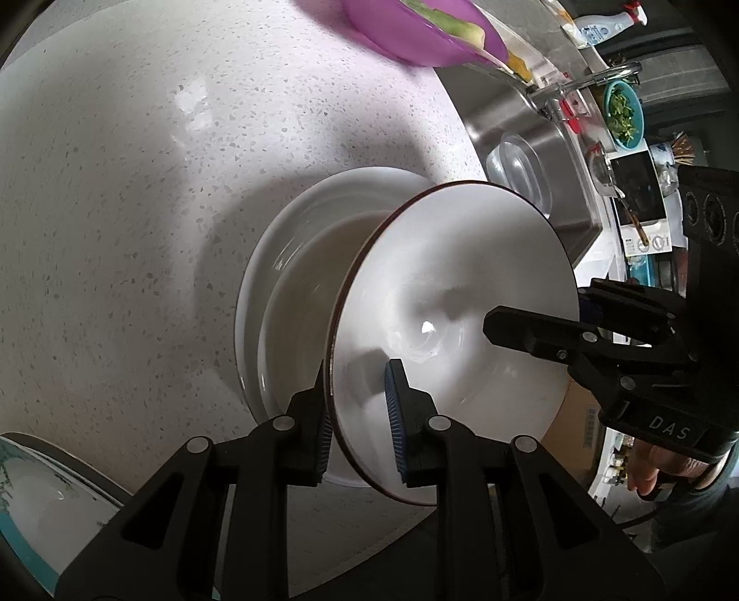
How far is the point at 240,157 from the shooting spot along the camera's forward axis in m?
0.137

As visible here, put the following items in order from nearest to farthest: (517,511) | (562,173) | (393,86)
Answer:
(517,511) < (393,86) < (562,173)

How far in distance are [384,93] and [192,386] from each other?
0.259 metres

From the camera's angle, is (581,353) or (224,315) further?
(224,315)

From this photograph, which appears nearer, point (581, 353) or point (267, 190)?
point (581, 353)

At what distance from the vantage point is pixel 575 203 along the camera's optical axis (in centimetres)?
74.0

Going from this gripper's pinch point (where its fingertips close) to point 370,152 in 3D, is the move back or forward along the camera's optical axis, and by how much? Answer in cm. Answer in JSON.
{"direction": "forward", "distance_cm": 5.5}

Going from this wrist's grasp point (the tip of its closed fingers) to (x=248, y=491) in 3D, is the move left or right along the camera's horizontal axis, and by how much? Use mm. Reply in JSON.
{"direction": "left", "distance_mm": 26}

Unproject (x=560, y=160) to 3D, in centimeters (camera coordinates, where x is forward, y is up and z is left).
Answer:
(70.8, 47.6, -67.4)

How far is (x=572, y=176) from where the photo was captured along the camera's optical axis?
27.79 inches

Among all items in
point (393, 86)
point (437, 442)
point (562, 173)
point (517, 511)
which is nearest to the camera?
point (517, 511)

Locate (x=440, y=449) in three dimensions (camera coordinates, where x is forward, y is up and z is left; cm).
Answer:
(7.0, -4.2, -2.2)

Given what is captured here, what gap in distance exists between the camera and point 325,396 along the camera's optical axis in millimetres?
89

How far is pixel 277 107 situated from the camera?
15.0cm

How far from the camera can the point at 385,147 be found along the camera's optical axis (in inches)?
7.59

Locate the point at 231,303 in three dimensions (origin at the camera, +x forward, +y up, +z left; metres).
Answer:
(0.133, -0.001, 0.066)

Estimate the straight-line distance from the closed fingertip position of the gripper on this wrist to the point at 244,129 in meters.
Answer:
0.155

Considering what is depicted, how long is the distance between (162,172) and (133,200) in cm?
2.2

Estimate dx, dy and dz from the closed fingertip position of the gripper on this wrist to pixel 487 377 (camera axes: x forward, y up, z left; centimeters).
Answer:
(2.4, -1.1, -7.4)

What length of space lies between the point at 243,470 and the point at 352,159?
0.185 m

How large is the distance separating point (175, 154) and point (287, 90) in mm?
91

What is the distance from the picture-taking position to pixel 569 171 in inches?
27.79

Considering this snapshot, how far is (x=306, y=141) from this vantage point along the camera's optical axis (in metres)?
0.161

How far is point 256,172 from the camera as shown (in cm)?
14.3

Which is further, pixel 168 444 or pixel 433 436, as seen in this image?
pixel 168 444

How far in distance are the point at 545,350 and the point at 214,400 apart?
0.508 feet

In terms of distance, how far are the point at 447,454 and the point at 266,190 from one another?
0.151 m
